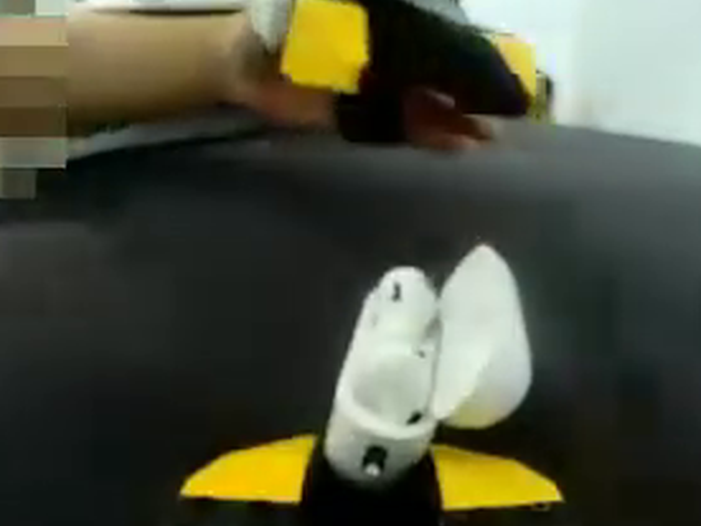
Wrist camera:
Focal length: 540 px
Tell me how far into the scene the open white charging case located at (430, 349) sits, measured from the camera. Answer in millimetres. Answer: 100 mm or so.
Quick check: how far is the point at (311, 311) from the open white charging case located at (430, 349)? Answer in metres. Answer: My estimate is 0.093 m.
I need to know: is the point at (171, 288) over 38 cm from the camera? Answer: No.
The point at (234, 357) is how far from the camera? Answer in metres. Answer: The camera is 0.161 m from the point at (234, 357).
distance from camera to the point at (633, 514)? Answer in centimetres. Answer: 10.8 cm or so.
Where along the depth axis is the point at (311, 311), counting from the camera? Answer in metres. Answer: 0.189 m.
